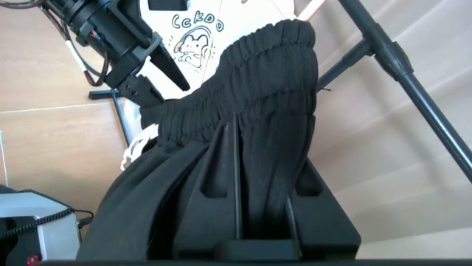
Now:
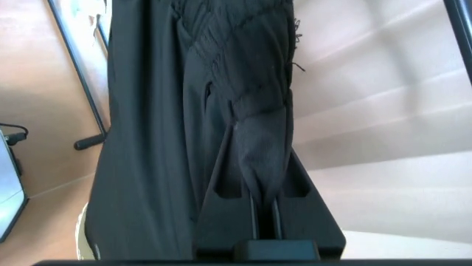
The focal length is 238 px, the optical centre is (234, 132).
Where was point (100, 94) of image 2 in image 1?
hidden
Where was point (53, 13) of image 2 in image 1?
[118, 115]
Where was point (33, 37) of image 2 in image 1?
[102, 135]
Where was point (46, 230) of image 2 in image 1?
out of view
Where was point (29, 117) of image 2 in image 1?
[91, 201]
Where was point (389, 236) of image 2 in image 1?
out of view
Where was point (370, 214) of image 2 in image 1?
out of view
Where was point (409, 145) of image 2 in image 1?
[445, 216]
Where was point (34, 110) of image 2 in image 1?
[96, 195]
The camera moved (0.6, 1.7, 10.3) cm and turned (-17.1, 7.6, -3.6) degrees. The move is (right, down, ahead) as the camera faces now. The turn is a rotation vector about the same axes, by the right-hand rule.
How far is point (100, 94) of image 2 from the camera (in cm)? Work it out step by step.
In image 1: hidden, so can't triangulate
Depth by eye ≈ 111.9 cm
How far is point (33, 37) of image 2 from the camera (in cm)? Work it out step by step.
In image 1: (102, 135)
Lens distortion: too large to triangulate
Depth by eye ≈ 98.9 cm
